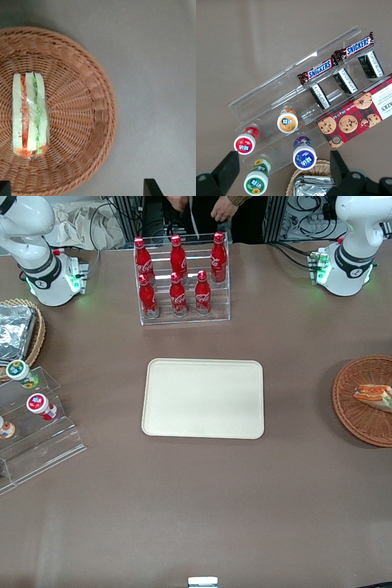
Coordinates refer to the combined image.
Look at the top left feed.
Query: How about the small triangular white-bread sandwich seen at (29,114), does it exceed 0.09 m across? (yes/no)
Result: No.
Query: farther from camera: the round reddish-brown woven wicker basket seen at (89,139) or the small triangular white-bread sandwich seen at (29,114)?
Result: The round reddish-brown woven wicker basket is the farther one.
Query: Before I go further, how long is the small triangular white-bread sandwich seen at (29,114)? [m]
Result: Approximately 0.143 m.
